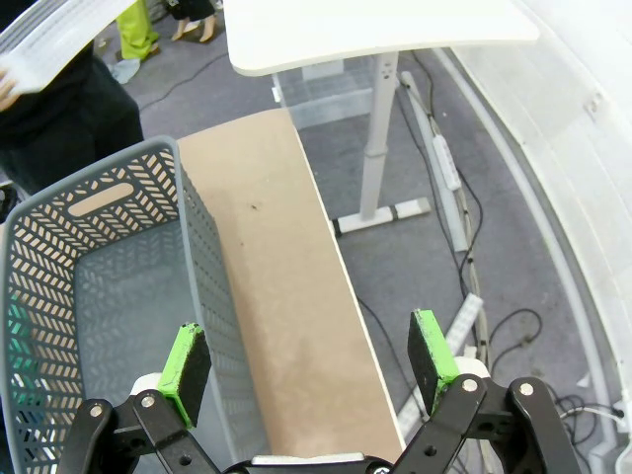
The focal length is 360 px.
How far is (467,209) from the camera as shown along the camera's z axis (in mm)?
1356

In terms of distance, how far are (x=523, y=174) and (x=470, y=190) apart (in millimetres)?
285

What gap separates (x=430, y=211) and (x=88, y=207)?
1241 millimetres

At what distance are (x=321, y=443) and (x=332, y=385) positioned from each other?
0.06 m

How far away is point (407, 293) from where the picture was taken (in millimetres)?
1249

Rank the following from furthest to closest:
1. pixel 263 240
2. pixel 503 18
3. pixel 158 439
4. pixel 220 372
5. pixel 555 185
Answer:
pixel 555 185, pixel 503 18, pixel 263 240, pixel 220 372, pixel 158 439

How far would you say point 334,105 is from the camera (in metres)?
1.49

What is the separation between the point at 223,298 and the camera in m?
0.31

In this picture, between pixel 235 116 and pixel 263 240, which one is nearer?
pixel 263 240

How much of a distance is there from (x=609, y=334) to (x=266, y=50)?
1433mm

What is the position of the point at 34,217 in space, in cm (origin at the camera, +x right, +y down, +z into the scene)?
(-30.1, -3.1, 30.1)

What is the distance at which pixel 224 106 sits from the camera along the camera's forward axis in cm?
165.7

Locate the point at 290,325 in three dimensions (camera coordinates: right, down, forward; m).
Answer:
(-0.024, 0.076, 0.344)

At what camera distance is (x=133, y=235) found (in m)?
0.39

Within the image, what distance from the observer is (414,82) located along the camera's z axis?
1.65 metres

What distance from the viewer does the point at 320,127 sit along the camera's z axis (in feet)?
5.14

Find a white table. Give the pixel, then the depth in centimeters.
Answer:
(375, 31), 52.2 centimeters
